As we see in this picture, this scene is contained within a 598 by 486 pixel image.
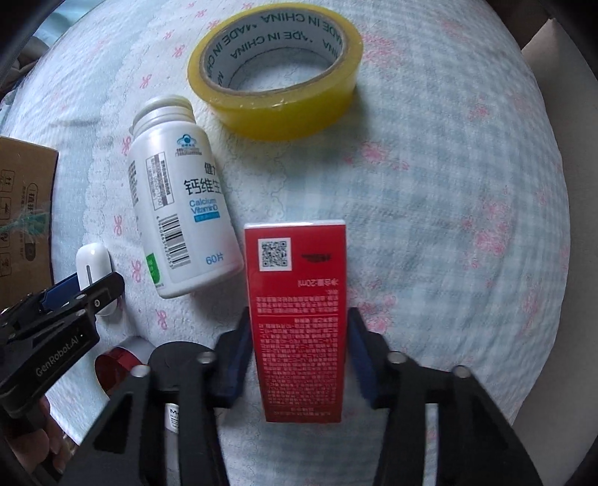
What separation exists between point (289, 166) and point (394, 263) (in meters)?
0.076

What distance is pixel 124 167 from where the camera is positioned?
11.8cm

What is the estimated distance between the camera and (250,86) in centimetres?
11.1

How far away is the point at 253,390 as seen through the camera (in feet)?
0.416

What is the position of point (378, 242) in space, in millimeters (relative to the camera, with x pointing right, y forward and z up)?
(41, 115, 7)

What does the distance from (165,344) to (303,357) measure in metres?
0.094

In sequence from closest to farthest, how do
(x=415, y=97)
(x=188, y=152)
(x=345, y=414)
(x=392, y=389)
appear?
(x=392, y=389), (x=188, y=152), (x=415, y=97), (x=345, y=414)

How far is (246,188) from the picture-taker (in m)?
0.116

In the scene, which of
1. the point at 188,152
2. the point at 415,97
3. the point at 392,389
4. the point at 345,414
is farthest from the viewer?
the point at 345,414

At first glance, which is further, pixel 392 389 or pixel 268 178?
pixel 268 178

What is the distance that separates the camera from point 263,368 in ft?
0.298

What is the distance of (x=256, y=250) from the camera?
3.31 inches

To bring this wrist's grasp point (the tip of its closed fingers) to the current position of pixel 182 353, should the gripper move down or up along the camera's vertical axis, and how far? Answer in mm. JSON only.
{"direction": "down", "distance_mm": 22}

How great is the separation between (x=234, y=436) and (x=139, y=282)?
13.3 cm

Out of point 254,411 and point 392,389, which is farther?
point 254,411

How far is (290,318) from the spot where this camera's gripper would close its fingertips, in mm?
44

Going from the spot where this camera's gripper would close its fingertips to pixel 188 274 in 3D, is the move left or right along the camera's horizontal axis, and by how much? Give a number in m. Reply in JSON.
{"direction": "left", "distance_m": 0.044}

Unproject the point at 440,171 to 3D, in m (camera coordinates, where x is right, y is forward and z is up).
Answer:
(0.082, 0.108, 0.049)

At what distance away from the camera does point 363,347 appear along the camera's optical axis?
8.1 centimetres

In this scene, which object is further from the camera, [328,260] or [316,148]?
[316,148]

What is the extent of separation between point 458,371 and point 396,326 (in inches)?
2.20

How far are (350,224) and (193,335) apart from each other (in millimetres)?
115

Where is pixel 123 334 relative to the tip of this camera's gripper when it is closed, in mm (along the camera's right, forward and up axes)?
(-138, 2, -25)

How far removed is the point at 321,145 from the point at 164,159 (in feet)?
0.258

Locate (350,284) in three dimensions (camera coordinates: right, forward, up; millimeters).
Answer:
(27, 117, -15)

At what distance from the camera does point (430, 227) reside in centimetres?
11.2

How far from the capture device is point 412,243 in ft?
0.371
